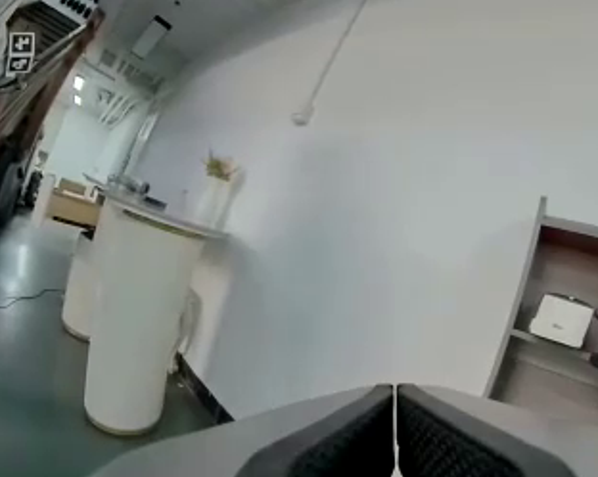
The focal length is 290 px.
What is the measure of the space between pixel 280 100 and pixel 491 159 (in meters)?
1.17

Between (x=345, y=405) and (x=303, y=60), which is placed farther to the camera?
(x=303, y=60)

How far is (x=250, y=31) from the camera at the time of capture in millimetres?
2385

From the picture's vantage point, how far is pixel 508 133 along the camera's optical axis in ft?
2.00

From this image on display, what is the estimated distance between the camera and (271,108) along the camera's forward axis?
1534mm

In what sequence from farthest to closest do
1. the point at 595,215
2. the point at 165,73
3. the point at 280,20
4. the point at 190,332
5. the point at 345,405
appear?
1. the point at 165,73
2. the point at 280,20
3. the point at 190,332
4. the point at 595,215
5. the point at 345,405

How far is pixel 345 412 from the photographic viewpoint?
0.09 metres

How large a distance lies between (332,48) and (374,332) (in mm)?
1347

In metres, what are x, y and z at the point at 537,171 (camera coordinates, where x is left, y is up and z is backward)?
(-0.563, 0.175, -0.534)

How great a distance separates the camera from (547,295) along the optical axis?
1.113 feet

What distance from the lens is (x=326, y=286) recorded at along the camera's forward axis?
0.92m

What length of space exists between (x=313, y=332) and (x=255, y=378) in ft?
1.11

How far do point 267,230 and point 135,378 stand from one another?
2.373ft

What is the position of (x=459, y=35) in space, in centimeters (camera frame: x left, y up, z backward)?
(-52.1, 75.6, -81.4)

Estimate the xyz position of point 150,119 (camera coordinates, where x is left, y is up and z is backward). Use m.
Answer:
(2.181, 1.656, -4.069)

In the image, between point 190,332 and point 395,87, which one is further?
point 190,332

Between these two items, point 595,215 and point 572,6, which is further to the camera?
point 572,6

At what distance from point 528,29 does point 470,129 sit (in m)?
0.45

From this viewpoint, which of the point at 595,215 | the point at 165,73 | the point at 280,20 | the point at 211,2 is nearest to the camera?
the point at 595,215

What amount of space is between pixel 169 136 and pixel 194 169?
3.764 ft

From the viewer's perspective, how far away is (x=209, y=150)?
194.4 cm

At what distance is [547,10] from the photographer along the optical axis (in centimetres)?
58.6

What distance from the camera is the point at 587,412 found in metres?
0.33
